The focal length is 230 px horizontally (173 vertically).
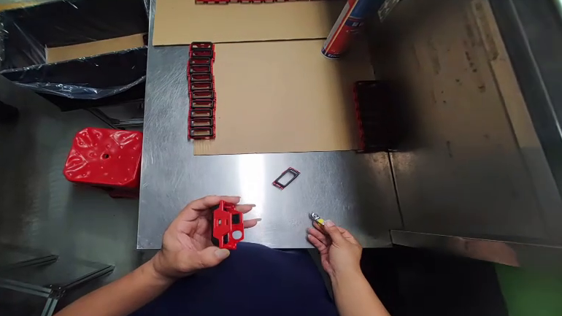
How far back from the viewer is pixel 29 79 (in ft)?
2.087

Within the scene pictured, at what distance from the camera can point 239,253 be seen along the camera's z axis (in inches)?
13.61

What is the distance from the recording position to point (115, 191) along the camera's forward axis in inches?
48.22

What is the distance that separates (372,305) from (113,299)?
1.246ft

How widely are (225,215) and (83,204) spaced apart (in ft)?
5.063

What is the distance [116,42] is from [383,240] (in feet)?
3.894

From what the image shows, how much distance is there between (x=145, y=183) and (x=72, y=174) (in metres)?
0.568

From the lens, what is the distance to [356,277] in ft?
1.348

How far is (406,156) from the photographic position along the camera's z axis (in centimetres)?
56.5

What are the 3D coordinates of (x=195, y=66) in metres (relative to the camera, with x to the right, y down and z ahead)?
(-0.212, -0.305, 0.581)

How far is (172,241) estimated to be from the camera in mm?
218

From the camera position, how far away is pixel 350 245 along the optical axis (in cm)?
44.8

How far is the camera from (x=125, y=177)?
79.4 centimetres

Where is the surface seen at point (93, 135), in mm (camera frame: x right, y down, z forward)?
(-749, -131, 799)

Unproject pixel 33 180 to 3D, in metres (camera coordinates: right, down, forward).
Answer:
(-1.588, 0.177, 1.138)

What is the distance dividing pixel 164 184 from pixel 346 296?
0.444 meters

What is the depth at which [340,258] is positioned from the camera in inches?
17.05
